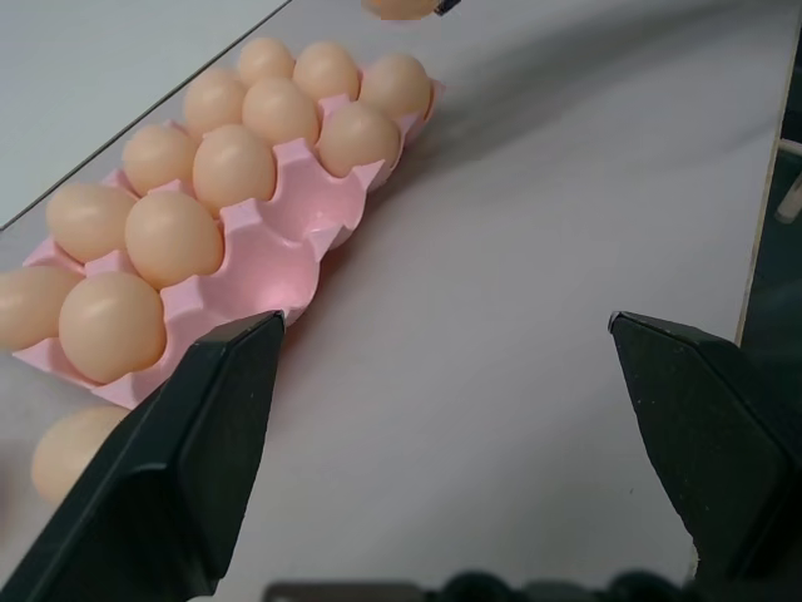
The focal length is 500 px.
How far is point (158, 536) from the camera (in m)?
0.06
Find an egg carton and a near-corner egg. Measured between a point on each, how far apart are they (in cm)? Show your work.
Egg carton: at (280, 237), depth ≈ 21.4 cm
Near-corner egg: at (88, 213), depth ≈ 21.5 cm
Offset in the image plane ≈ 8.6 cm
Depth offset = 21.5 − 21.4 = 0.1 cm
Straight-line distance = √(offset in the image plane² + depth offset²) = √(8.6² + 0.1²) = 8.6 cm
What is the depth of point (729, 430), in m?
0.07
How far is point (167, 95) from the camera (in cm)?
35.3
